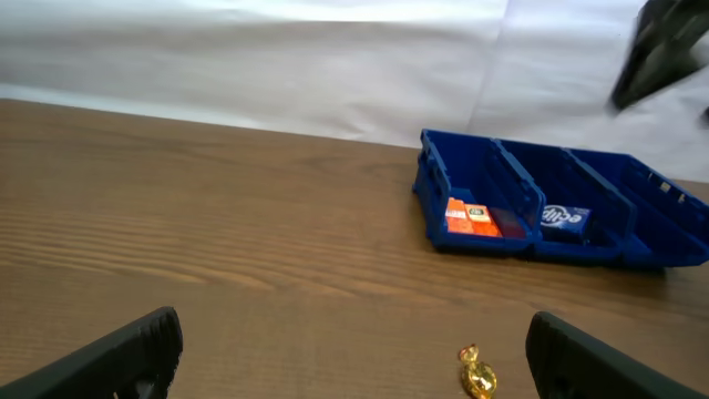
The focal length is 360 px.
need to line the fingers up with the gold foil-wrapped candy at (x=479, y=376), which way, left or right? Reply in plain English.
Relative to my fingers, the gold foil-wrapped candy at (x=479, y=376) is on my right.

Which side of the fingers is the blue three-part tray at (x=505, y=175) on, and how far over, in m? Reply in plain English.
The arm's lateral step to align the jaws with the blue three-part tray at (x=505, y=175) is 0.165m right.

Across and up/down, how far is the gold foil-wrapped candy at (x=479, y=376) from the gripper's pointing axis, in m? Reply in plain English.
To center the gold foil-wrapped candy at (x=479, y=376) on the tool axis, the gripper moves 0.090m right and 0.159m down.

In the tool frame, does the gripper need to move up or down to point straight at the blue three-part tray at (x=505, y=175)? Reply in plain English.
For pointing at the blue three-part tray at (x=505, y=175), the required vertical shift in gripper coordinates is down.

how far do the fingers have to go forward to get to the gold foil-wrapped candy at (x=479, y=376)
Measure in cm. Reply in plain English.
The axial distance from the jaws to the gold foil-wrapped candy at (x=479, y=376) is 11.2cm.

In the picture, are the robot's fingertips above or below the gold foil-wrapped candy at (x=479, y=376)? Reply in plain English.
In the picture, the robot's fingertips are above the gold foil-wrapped candy at (x=479, y=376).

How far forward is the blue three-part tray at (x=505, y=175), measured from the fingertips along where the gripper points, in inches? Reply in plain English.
The forward distance from the fingertips along the gripper's pointing direction to the blue three-part tray at (x=505, y=175) is 12.9in.

